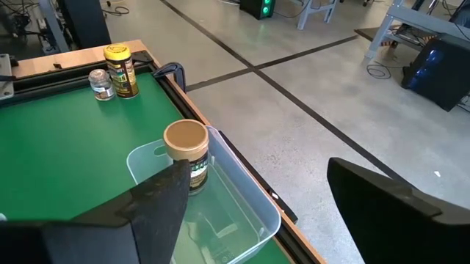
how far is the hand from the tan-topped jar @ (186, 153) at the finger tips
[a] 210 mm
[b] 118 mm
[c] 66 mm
[a] 210 mm
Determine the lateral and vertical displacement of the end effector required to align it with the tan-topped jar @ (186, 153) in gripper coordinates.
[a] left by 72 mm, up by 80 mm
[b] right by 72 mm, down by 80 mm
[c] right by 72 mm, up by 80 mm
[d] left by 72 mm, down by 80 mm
[d] left by 72 mm, down by 80 mm
